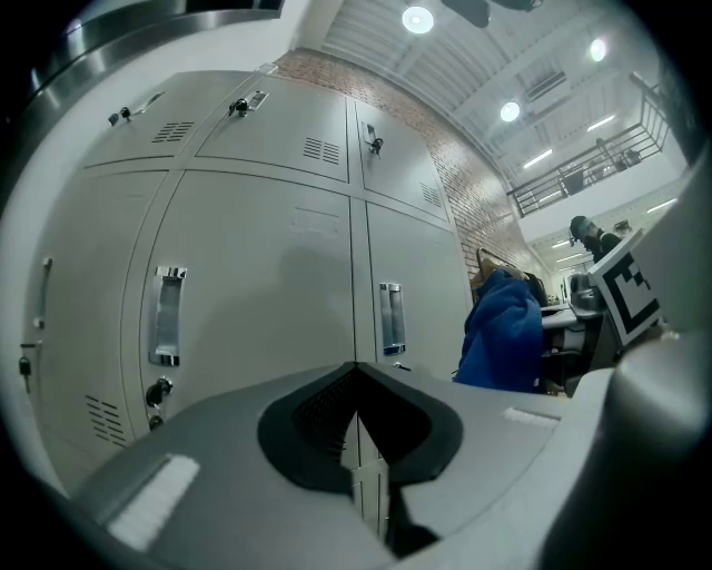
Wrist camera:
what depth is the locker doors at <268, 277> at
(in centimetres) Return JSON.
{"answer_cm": 18.5}
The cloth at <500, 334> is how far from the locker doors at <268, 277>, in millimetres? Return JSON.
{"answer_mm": 250}
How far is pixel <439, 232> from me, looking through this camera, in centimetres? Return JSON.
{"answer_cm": 36.8}
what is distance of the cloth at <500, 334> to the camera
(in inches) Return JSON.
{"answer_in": 4.9}
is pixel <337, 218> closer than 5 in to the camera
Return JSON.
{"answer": false}
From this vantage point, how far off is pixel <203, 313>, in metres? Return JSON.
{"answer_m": 0.143}
